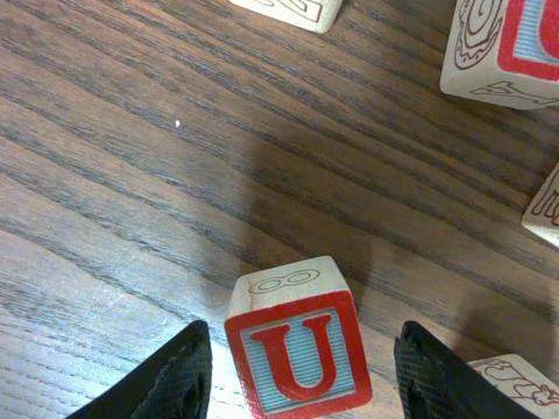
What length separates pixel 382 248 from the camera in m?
0.115

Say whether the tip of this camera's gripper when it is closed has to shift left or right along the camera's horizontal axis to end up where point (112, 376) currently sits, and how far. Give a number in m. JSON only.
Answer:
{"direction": "left", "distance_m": 0.057}

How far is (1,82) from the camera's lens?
108 millimetres

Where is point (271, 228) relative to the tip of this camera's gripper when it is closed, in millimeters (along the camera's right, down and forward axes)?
(-7, -28, 19)

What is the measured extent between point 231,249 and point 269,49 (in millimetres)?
59

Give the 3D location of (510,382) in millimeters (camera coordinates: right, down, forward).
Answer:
(68, 51, 106)

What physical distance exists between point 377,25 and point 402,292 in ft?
0.264

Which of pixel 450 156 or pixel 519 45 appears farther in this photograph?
pixel 450 156

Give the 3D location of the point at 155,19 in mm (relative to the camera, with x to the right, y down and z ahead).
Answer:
(-34, -52, 106)

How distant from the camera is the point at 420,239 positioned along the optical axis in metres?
0.115

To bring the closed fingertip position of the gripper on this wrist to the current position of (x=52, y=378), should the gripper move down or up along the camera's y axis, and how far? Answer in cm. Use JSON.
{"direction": "down", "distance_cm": 1.9}

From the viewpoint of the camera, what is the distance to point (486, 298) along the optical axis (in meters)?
0.118

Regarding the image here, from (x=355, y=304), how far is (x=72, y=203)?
90mm

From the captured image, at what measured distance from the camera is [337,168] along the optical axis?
112 millimetres

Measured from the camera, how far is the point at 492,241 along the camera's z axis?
0.378 feet

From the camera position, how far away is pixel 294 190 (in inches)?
4.43

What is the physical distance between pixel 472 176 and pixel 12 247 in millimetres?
139

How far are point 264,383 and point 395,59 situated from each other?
9.4 cm

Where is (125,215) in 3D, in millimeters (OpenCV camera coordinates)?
(-45, 2, 113)

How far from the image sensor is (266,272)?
112 millimetres

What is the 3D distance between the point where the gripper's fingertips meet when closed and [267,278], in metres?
0.020

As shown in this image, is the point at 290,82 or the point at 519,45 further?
the point at 290,82

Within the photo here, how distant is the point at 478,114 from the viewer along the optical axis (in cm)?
11.0
